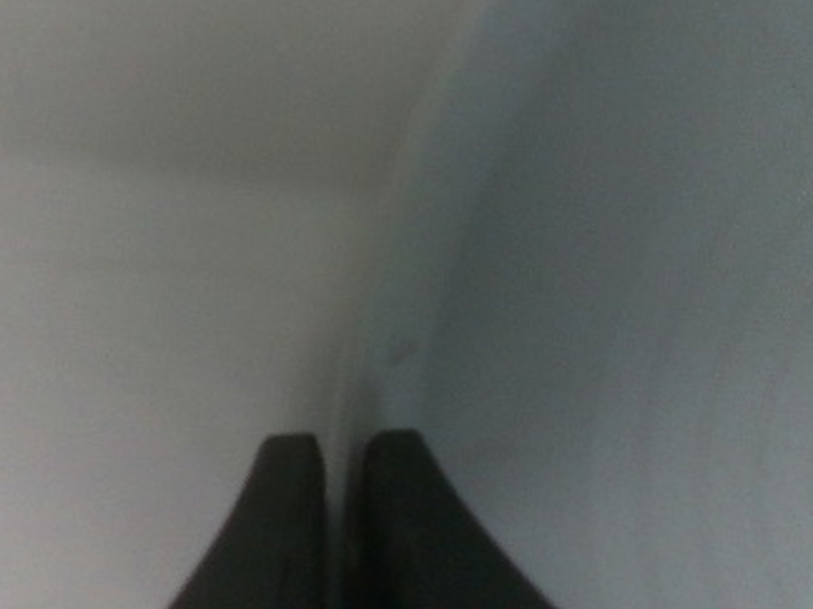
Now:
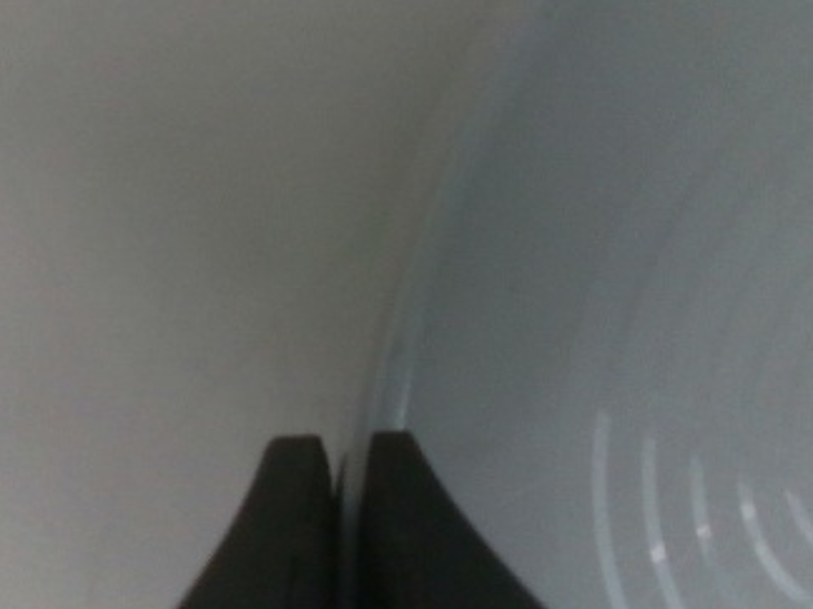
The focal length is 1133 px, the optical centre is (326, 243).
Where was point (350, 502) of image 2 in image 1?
on the gripper
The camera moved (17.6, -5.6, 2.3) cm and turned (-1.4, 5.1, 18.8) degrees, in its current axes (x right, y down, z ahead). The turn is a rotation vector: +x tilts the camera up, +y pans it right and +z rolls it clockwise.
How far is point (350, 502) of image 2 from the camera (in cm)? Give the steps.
Match in image 1: it moves with the camera, so can't triangulate
Depth ≈ 11.7 cm
